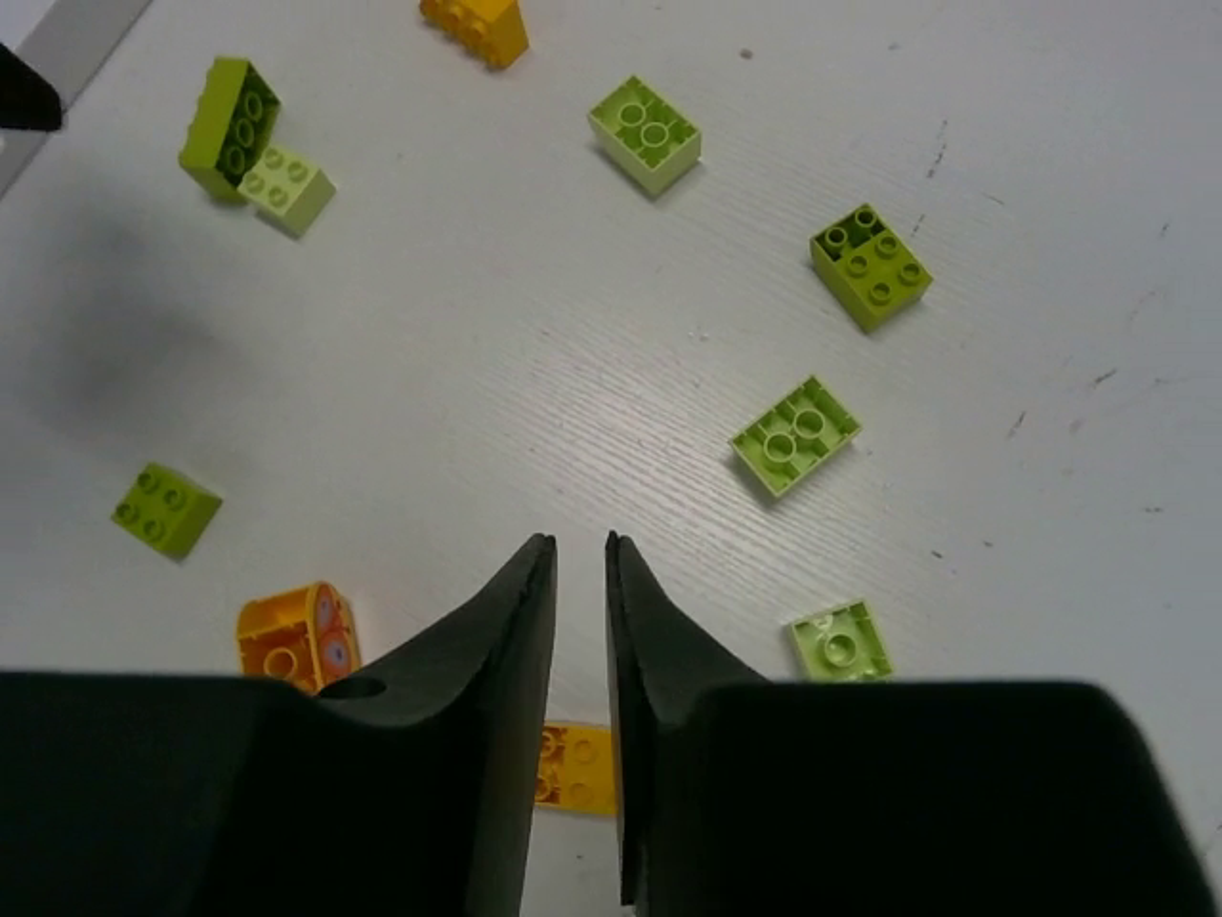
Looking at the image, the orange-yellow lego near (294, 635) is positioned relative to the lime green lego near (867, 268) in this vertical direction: down.
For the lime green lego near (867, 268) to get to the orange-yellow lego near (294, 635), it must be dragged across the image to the left.
